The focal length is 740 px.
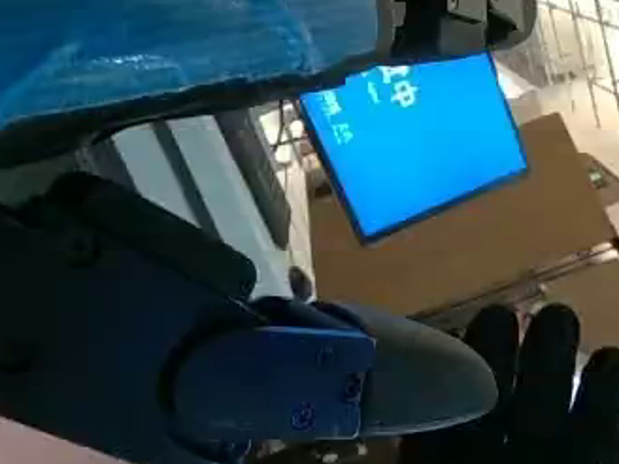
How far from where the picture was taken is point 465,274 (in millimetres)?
3120

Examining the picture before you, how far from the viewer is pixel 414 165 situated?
129.5 cm

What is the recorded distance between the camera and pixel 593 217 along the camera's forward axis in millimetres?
3081

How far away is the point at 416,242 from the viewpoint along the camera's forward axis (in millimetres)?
3178

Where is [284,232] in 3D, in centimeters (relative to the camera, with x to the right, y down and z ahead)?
(-4.1, 0.1, 126.3)

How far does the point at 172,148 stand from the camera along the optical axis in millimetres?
1078

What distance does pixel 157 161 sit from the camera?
106.6 cm

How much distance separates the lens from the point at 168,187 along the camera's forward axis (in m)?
1.080

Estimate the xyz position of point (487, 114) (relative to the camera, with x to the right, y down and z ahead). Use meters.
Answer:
(0.317, -0.209, 1.285)

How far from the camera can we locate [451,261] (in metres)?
3.140

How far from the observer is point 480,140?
1297 mm
